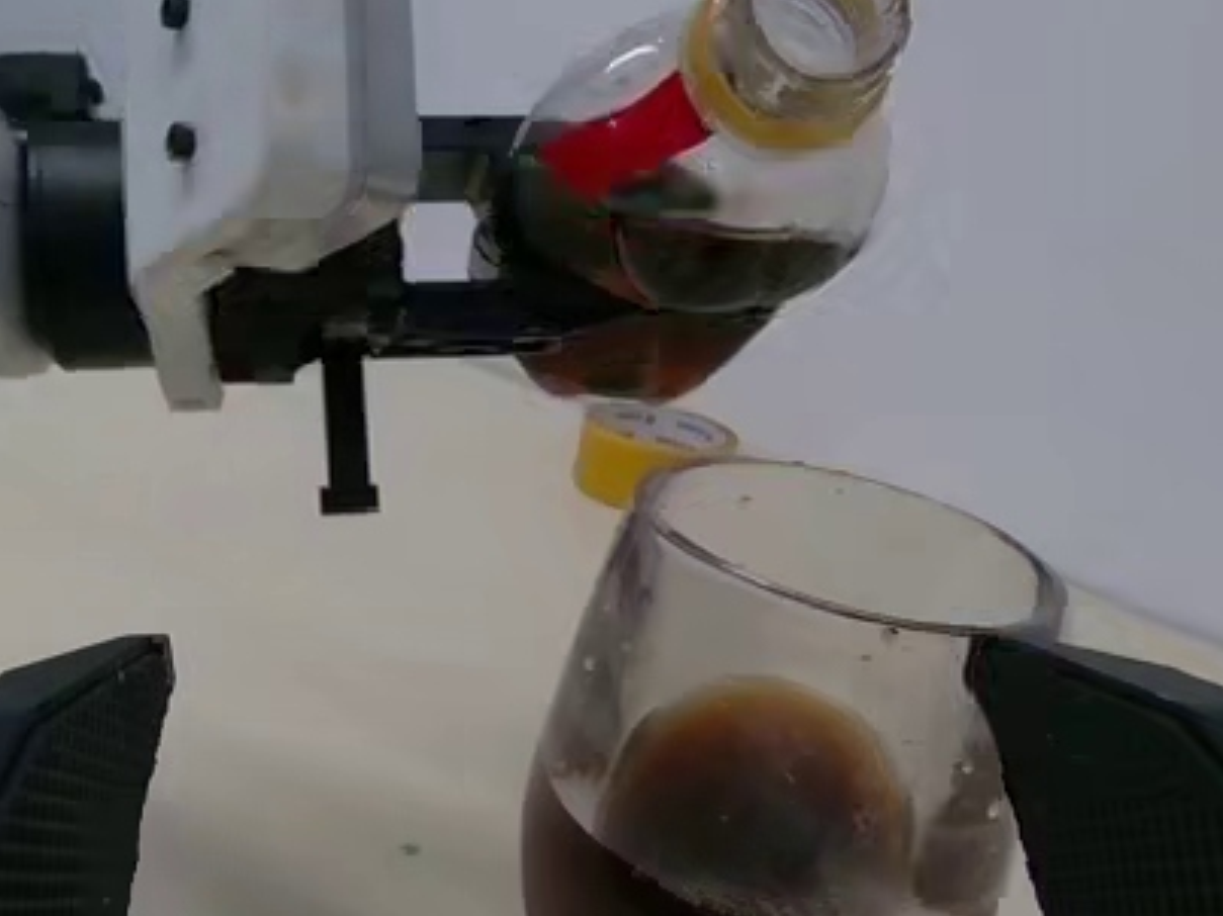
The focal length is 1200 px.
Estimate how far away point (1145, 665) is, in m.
0.09
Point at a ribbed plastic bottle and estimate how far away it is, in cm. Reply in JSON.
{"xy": [705, 150], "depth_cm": 17.7}
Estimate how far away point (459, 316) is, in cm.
22.5
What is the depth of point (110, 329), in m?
0.22
